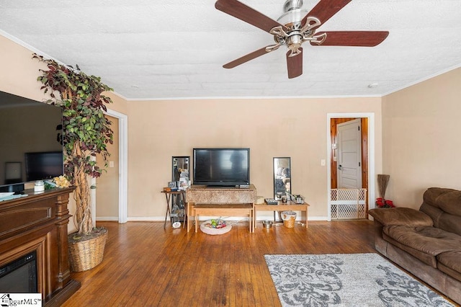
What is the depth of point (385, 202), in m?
3.463
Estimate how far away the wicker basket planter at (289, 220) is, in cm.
345.5
